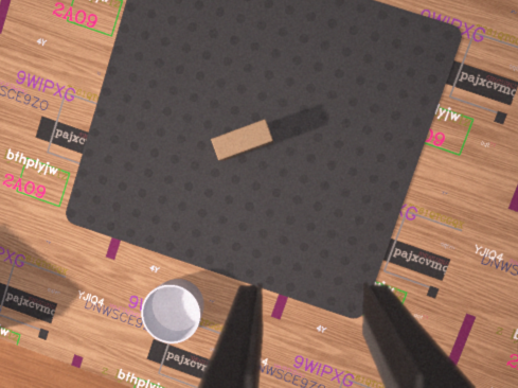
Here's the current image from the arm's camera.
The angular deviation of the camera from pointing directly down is 6 deg.
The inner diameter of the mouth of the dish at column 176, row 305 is 5.9 centimeters.
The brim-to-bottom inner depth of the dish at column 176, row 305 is 2.1 centimeters.
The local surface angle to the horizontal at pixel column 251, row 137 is 0 deg.
